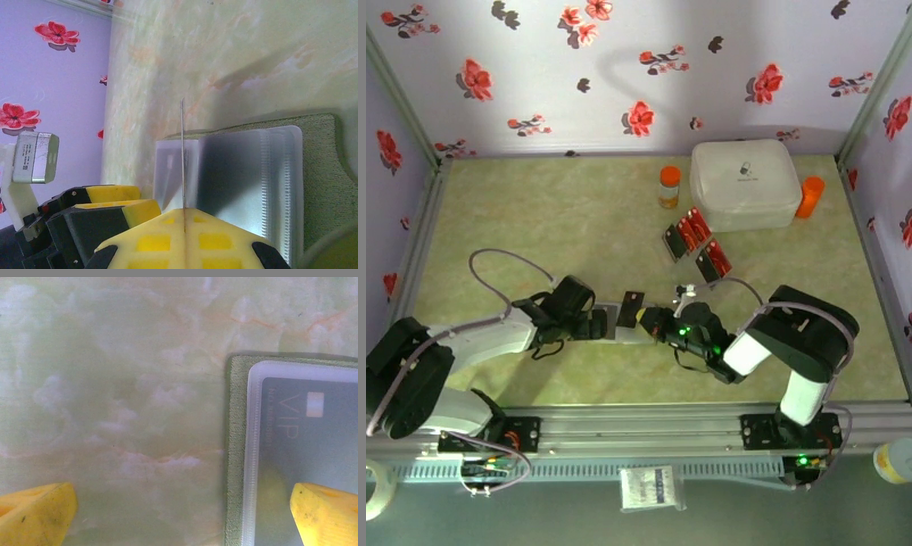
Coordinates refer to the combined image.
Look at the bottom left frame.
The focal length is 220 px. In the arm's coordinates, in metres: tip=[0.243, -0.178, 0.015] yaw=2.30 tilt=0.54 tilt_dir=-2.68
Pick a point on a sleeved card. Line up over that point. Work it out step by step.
Sleeved card: pixel (313, 445)
Spot straight below the gripper: (179, 477)
Offset right in the image ≈ 0.065 m
Offset up in the image ≈ 0.014 m
Image right, in the arm's axes = (cos(yaw), sin(yaw)) = (cos(2.30), sin(2.30)) = (-0.666, 0.746)
Image up, in the arm's axes = (-sin(yaw), cos(yaw)) = (-0.746, -0.666)
Move = offset right * image right + offset up * image up = 0.065 * (-0.666, 0.746) + 0.014 * (-0.746, -0.666) = (-0.054, 0.039) m
Goal = tip + move = (0.243, -0.178) + (-0.054, 0.039) = (0.189, -0.139) m
Distance to move = sqrt((-0.054)^2 + 0.039^2) = 0.067 m
Already lined up (within 0.02 m)? 0.067 >= 0.02, so no
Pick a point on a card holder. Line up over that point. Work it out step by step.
Card holder: pixel (236, 445)
Spot straight below the gripper: (179, 477)
Offset right in the image ≈ 0.026 m
Offset up in the image ≈ 0.014 m
Image right, in the arm's axes = (cos(yaw), sin(yaw)) = (cos(2.30), sin(2.30)) = (-0.666, 0.746)
Image up, in the arm's axes = (-sin(yaw), cos(yaw)) = (-0.746, -0.666)
Move = offset right * image right + offset up * image up = 0.026 * (-0.666, 0.746) + 0.014 * (-0.746, -0.666) = (-0.028, 0.010) m
Goal = tip + move = (0.243, -0.178) + (-0.028, 0.010) = (0.215, -0.168) m
Distance to move = sqrt((-0.028)^2 + 0.010^2) = 0.030 m
Already lined up (within 0.02 m)? 0.030 >= 0.02, so no
